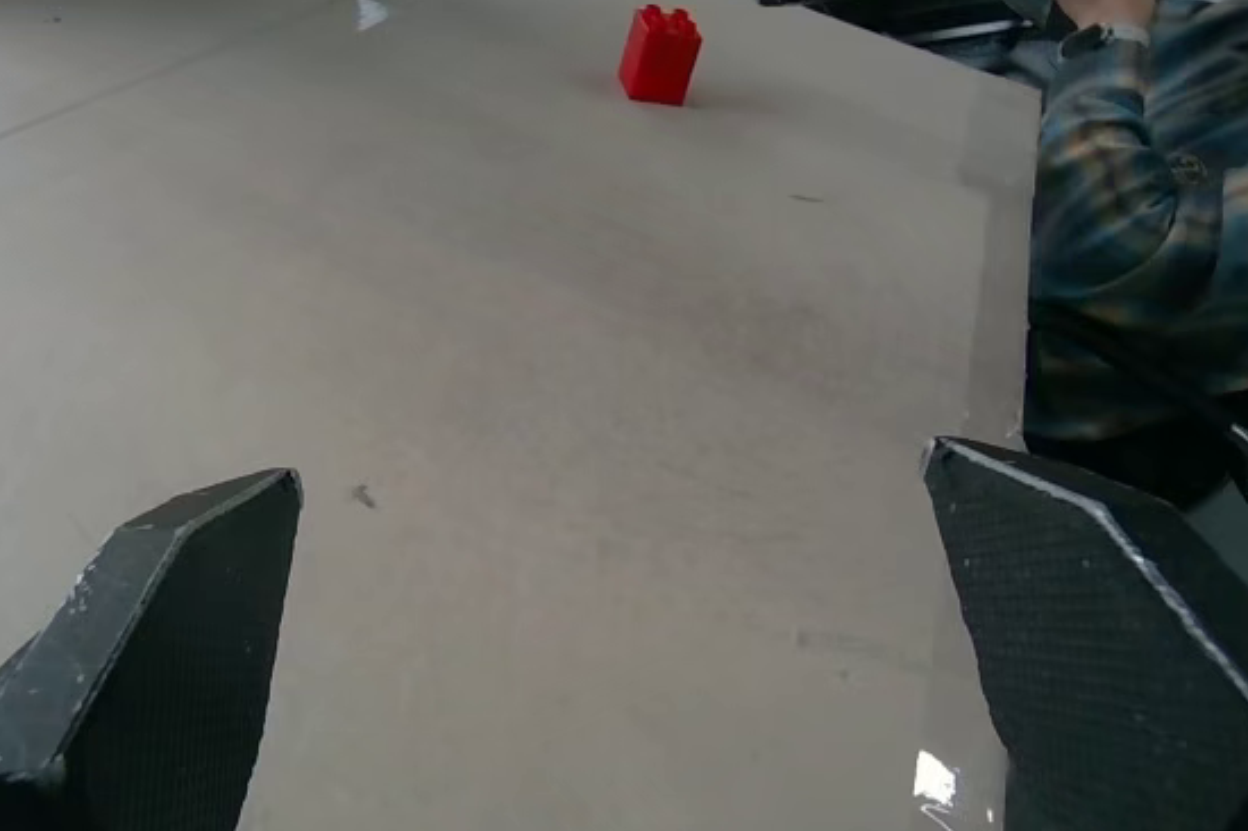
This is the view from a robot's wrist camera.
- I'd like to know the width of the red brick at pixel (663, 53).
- The red brick at pixel (663, 53): about 1.5 in.
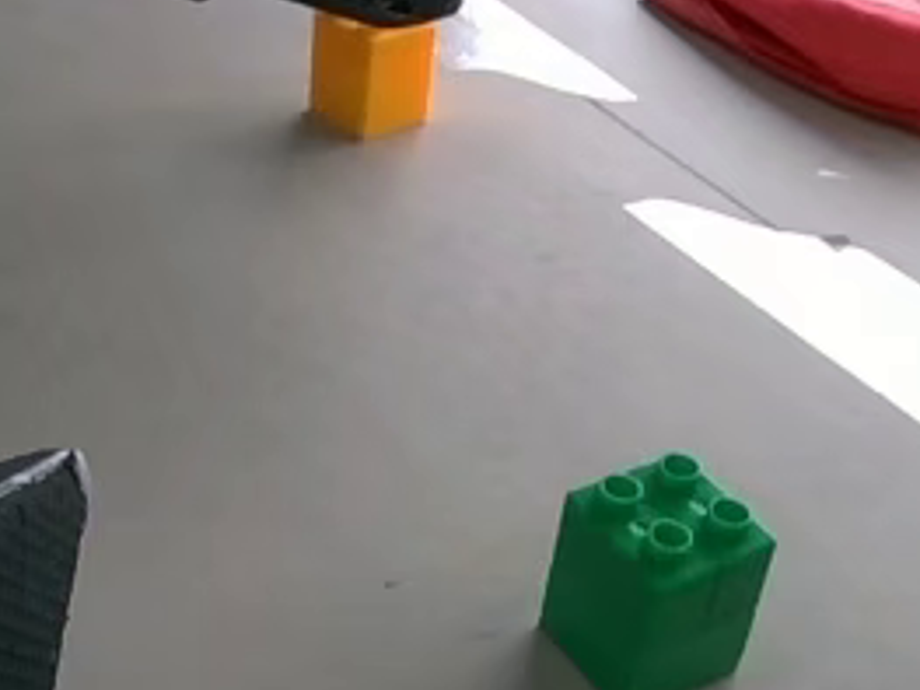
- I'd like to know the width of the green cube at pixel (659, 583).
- The green cube at pixel (659, 583): about 1.9 in.
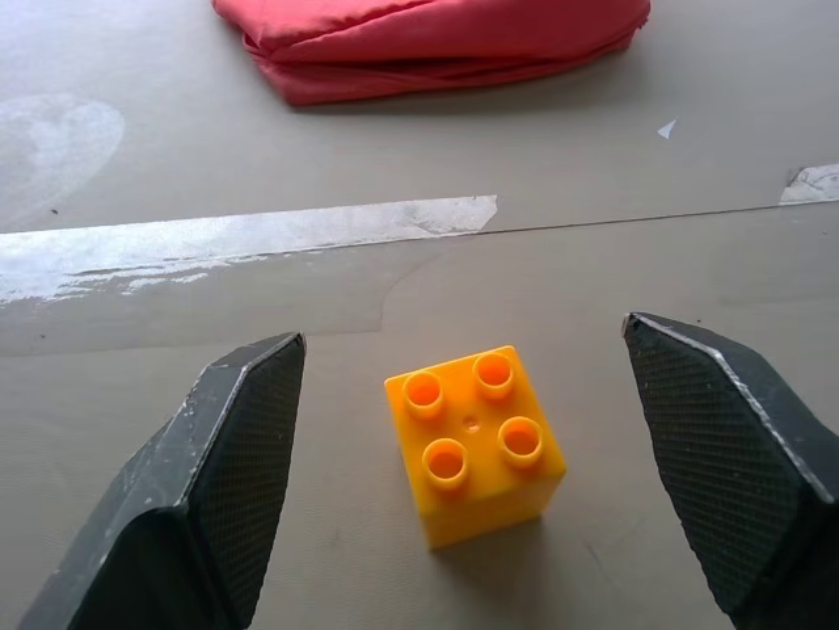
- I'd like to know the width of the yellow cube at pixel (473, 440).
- The yellow cube at pixel (473, 440): about 1.2 in.
